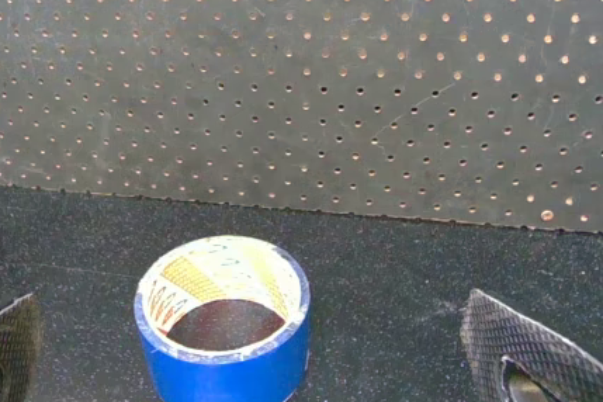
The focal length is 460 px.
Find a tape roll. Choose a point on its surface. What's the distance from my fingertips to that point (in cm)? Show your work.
Where the fingertips would meet: at (253, 299), depth ≈ 9.9 cm
Tape roll: at (221, 305), depth ≈ 30.0 cm
Ahead = object depth - fingertip depth = 30.0 - 9.9 = 20.1 cm
Right of the fingertips ≈ -2.0 cm
Down from the fingertips ≈ 6.6 cm
Straight-line distance = sqrt(ahead^2 + right^2 + down^2) = sqrt(20.1^2 + (-2.0)^2 + 6.6^2) = 21.3 cm
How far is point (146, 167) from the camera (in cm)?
39.8
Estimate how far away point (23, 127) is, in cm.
40.6
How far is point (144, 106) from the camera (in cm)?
37.4
